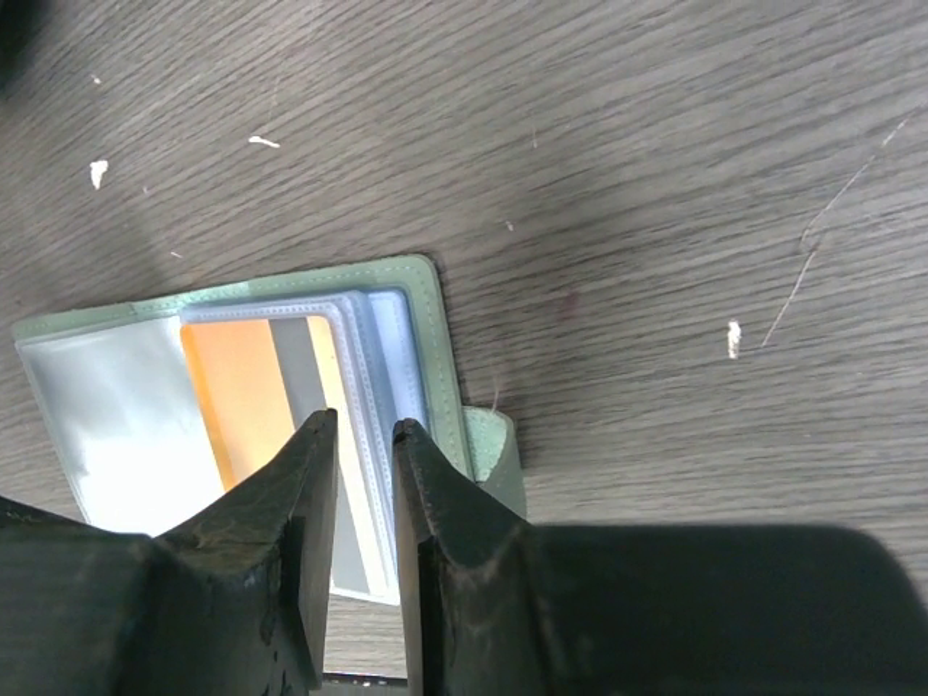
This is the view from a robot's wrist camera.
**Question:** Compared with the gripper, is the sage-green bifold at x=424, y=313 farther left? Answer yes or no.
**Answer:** no

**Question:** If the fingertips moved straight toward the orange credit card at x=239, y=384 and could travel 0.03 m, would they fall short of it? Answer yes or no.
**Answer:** yes

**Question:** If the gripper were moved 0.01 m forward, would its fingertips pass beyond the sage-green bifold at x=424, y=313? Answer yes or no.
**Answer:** no

